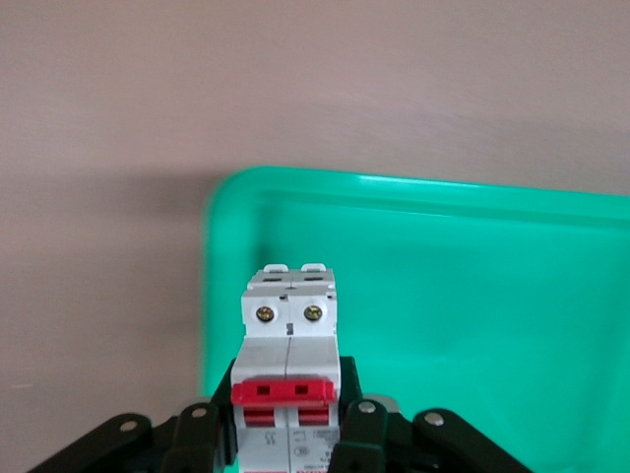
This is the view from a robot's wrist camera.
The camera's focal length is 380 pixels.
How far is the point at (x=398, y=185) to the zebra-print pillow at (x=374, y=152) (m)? I'd need a view that shows the zebra-print pillow, and this one doesn't.
What's the camera depth reading for the breaker (m)? Its depth is about 0.134 meters.
How far is the point at (x=327, y=429) from me, looking through this camera (m)? Approximately 0.129 meters.
